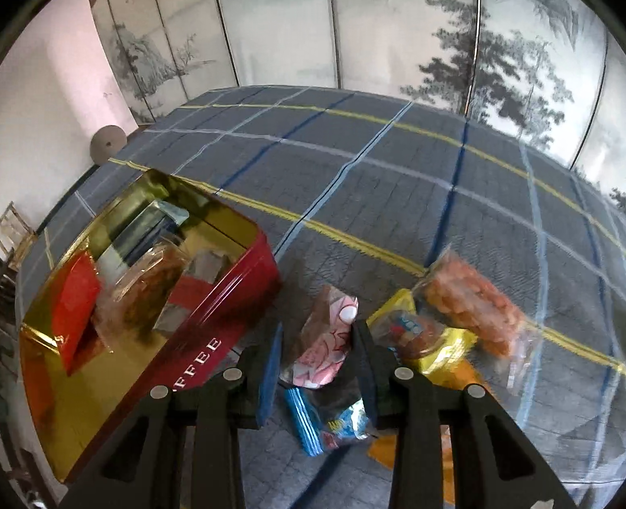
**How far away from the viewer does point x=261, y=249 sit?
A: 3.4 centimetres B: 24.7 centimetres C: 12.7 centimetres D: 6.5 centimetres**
C

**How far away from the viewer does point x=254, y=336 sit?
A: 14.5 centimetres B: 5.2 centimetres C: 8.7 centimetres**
A

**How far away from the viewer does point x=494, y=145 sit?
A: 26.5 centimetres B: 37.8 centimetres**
A

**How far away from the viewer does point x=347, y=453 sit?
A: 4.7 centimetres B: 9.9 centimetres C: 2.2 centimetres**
B

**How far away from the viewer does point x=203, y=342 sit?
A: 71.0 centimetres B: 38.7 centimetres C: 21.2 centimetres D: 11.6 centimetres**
D

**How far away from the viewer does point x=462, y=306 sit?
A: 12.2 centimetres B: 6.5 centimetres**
A

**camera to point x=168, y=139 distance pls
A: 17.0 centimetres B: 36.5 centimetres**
B

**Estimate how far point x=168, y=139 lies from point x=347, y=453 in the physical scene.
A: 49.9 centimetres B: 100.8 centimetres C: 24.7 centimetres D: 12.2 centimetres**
A

